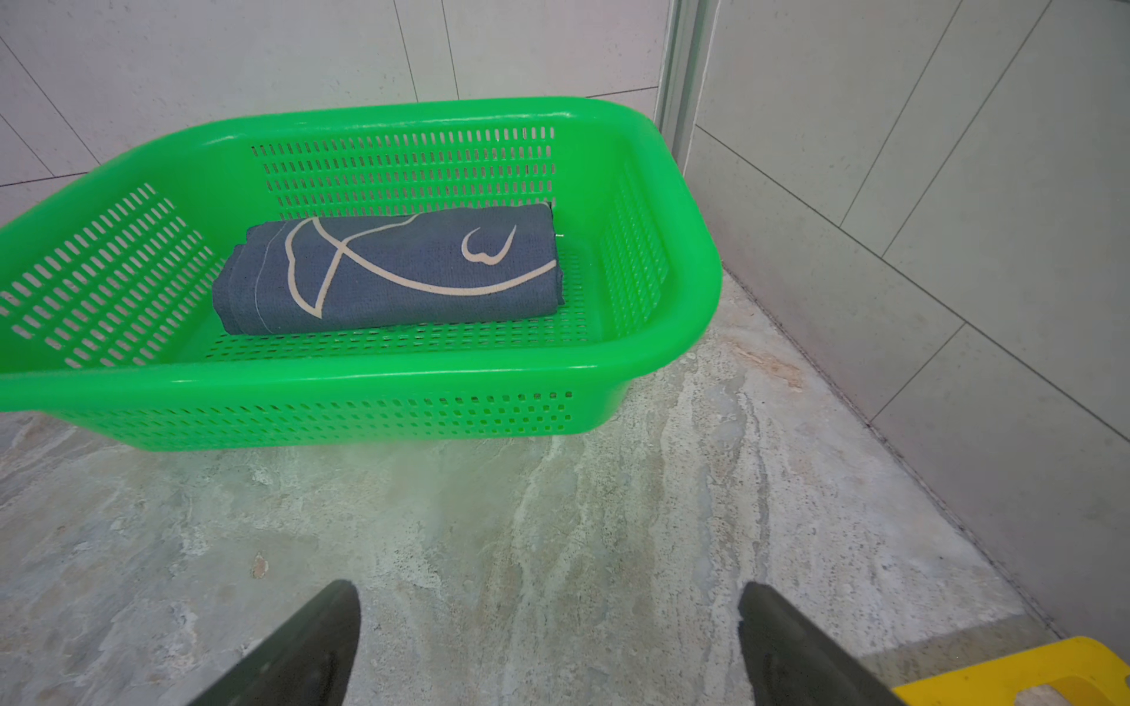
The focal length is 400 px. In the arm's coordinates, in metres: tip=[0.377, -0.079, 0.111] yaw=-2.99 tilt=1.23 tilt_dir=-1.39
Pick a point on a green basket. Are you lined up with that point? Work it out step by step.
Green basket: pixel (342, 374)
Spot straight below the gripper: (568, 671)
Gap right in the image ≈ -0.084 m
Gap up in the image ≈ 0.077 m
Image right, in the arm's axes = (cos(yaw), sin(yaw)) = (cos(-2.99), sin(-2.99)) = (-0.989, -0.151)
Image up, in the arm's axes = (-sin(yaw), cos(yaw)) = (0.151, -0.989)
Move = gap right · image right + gap up · image up = -0.084 · (-0.989, -0.151) + 0.077 · (0.151, -0.989) = (0.095, -0.063) m
New position = tip + move = (0.377, -0.079) + (0.095, -0.063) = (0.472, -0.142) m
Distance to move = √(0.095² + (-0.063)²) = 0.114 m
Lined up (within 0.02 m)? 0.114 ≥ 0.02, so no
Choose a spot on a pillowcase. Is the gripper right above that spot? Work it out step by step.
Pillowcase: pixel (391, 275)
Spot straight below the gripper: (568, 671)
Gap right in the image ≈ -0.118 m
Gap up in the image ≈ 0.204 m
Image right, in the arm's axes = (cos(yaw), sin(yaw)) = (cos(-2.99), sin(-2.99)) = (-0.989, -0.151)
Image up, in the arm's axes = (-sin(yaw), cos(yaw)) = (0.151, -0.989)
Move = gap right · image right + gap up · image up = -0.118 · (-0.989, -0.151) + 0.204 · (0.151, -0.989) = (0.148, -0.184) m
New position = tip + move = (0.377, -0.079) + (0.148, -0.184) = (0.525, -0.263) m
Distance to move = √(0.148² + (-0.184)²) = 0.236 m
Lined up (within 0.02 m)? 0.236 ≥ 0.02, so no
